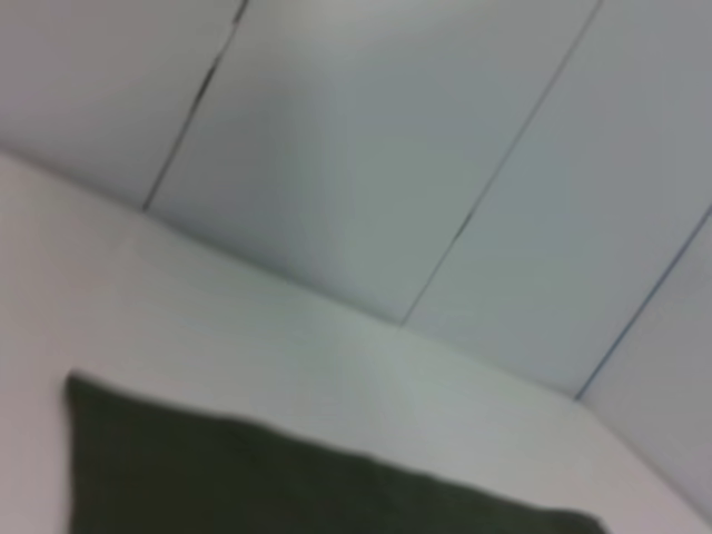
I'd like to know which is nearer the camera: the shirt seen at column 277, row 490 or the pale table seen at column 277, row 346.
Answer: The shirt is closer to the camera.
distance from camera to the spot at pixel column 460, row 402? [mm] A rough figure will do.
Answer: Roughly 806mm.
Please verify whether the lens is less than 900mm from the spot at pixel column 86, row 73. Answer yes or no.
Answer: Yes.
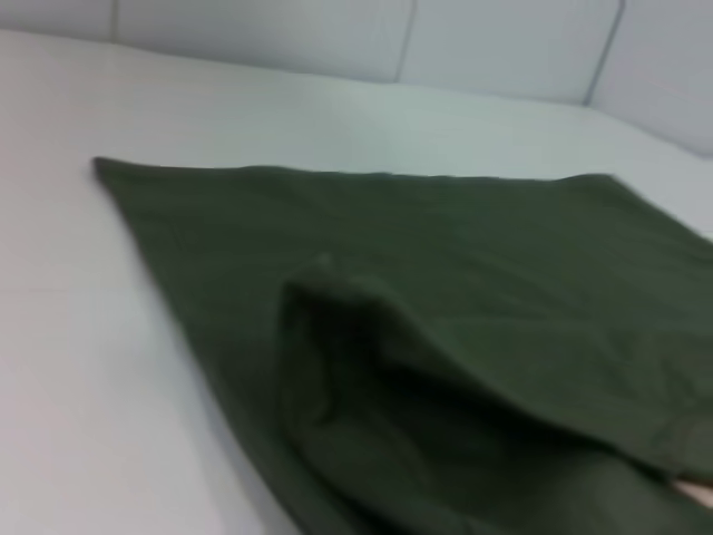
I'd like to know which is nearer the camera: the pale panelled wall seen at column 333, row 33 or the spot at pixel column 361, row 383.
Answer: The spot at pixel column 361, row 383 is closer to the camera.
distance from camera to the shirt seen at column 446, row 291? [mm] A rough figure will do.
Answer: Roughly 418mm.
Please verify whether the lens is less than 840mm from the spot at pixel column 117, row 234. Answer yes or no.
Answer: Yes.
